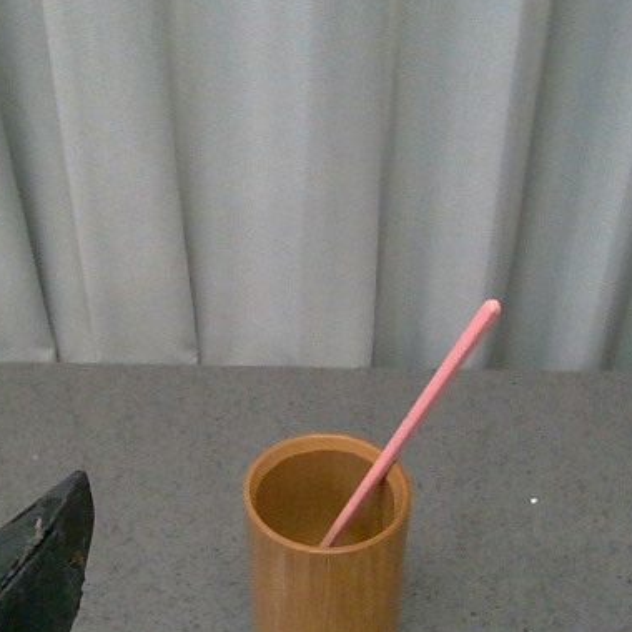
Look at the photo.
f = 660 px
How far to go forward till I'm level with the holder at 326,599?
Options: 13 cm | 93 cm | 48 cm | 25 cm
13 cm
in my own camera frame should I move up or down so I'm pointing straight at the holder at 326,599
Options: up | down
down
